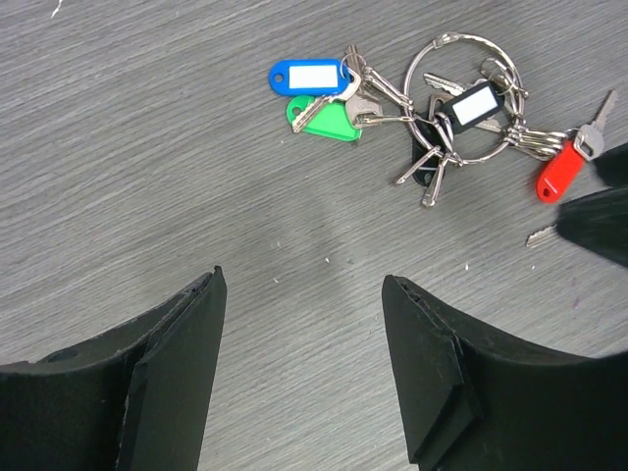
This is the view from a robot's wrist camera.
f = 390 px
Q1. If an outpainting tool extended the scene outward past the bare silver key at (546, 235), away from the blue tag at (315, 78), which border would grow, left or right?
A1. right

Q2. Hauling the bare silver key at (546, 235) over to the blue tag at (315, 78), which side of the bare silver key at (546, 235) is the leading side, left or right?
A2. left

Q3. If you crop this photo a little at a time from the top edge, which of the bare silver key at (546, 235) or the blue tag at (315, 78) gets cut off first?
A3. the blue tag

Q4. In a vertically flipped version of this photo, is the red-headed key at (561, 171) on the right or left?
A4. right

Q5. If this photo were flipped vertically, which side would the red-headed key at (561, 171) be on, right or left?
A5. right

